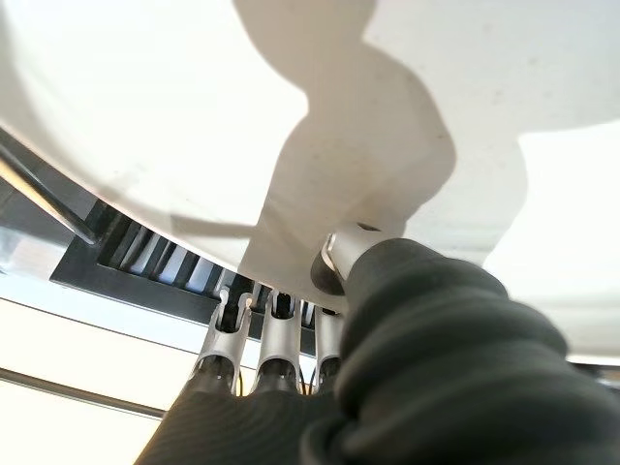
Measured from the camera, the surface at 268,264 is 11.9 centimeters away.
